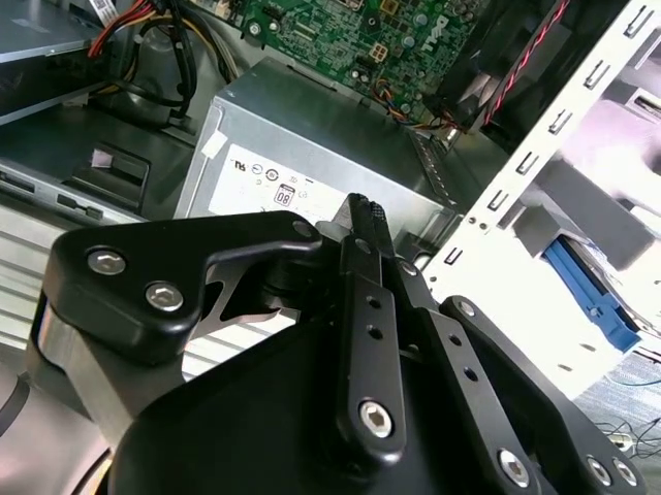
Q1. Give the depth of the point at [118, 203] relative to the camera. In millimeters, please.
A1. 224 mm

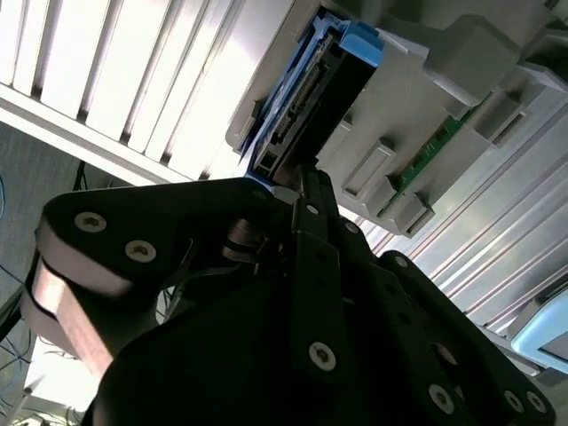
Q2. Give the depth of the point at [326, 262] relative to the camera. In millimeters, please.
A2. 93 mm

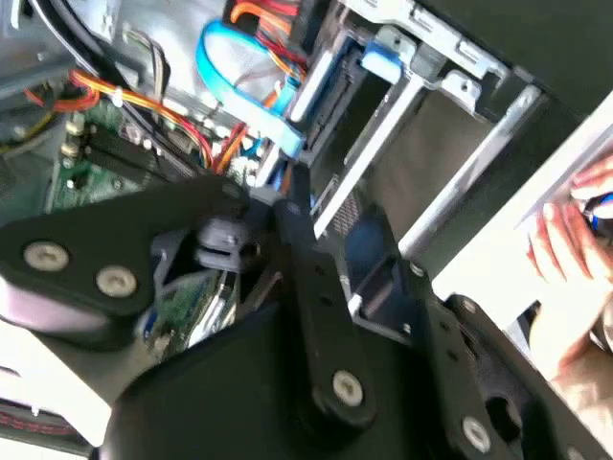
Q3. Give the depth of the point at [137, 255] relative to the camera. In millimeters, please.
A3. 75 mm

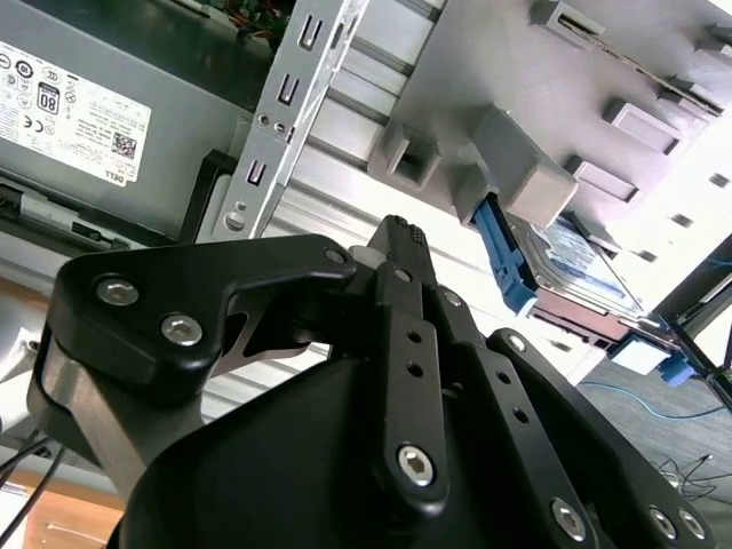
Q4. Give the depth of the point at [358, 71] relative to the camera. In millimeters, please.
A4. 331 mm

